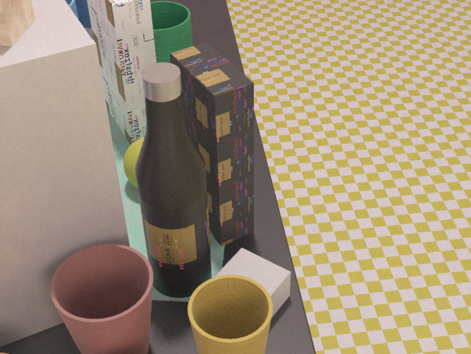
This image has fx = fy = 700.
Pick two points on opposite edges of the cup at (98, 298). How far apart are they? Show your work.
Physical span ≈ 7.8 cm
Opposite edges: (51, 298), (151, 298)
Span in pixels = 151 − 51 = 100 px
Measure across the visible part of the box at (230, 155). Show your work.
Physical span ≈ 20.0 cm
Opposite edges: (205, 43), (249, 233)
Span in pixels = √((249 − 205)² + (233 − 43)²) = 195 px
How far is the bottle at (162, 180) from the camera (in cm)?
58.8
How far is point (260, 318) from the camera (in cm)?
56.4
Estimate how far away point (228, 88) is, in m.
0.601
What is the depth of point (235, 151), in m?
0.643
